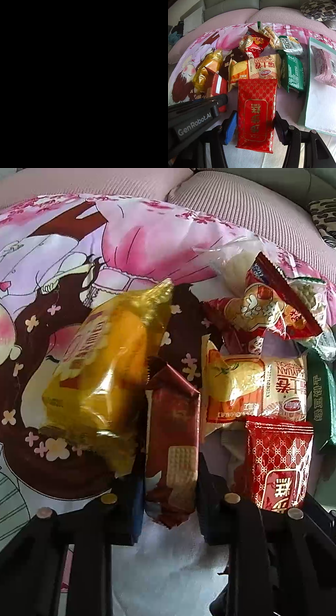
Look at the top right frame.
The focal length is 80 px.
By how much does the camera's distance to the surface at 311,92 exceed its distance to the tray at 307,90?
A. 20 millimetres
B. 40 millimetres
Answer: A. 20 millimetres
Okay, the surface at 270,94 versus the surface at 280,51: which one's closer to the camera?
A. the surface at 270,94
B. the surface at 280,51
Answer: A. the surface at 270,94
What distance separates the bright red packet at 256,114 from the camera?
A. 97 millimetres
B. 207 millimetres
Answer: A. 97 millimetres
Are the camera and the surface at 302,80 separated by more than 50 millimetres?
A. No
B. Yes
Answer: B. Yes
What's the distance from my viewpoint to the surface at 239,110?
A. 22 millimetres
B. 47 millimetres
C. 104 millimetres
D. 10 millimetres
Answer: C. 104 millimetres
